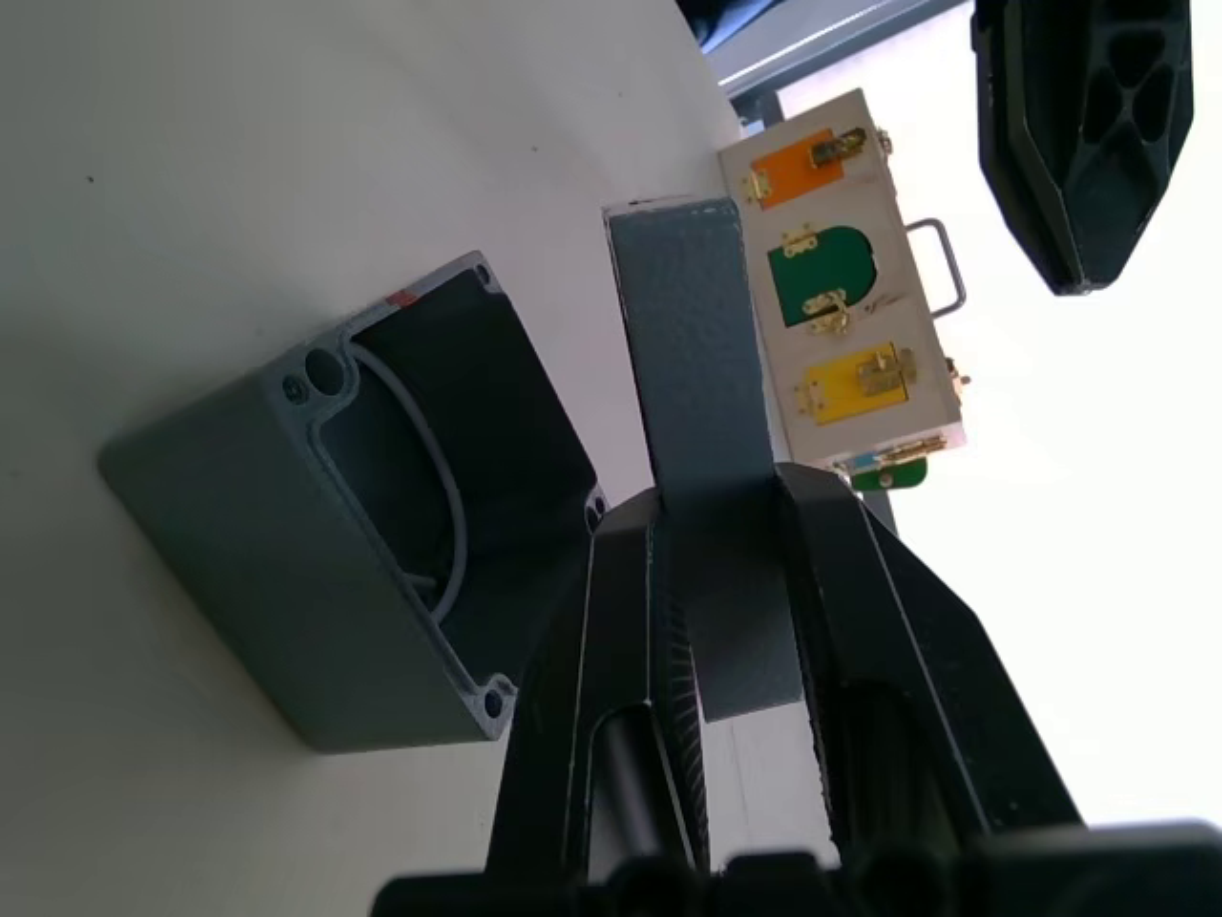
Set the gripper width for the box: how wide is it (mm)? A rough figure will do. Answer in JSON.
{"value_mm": 83}

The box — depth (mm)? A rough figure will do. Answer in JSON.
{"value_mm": 108}

